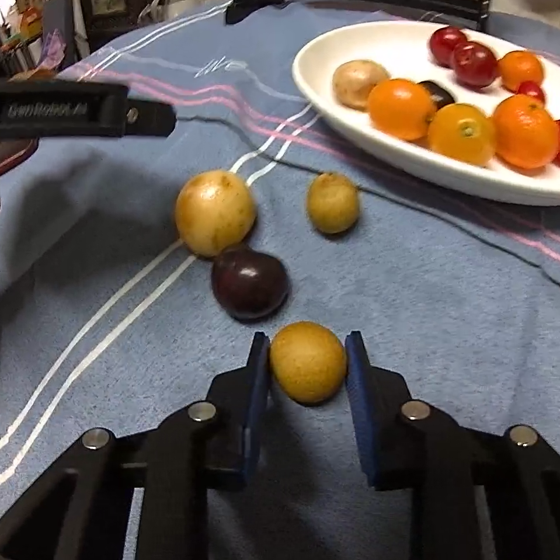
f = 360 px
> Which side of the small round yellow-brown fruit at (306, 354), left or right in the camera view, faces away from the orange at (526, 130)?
Left.
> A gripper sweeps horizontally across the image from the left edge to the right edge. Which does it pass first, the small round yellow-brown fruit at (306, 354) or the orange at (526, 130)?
The small round yellow-brown fruit.
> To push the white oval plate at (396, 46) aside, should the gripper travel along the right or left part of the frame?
Right.
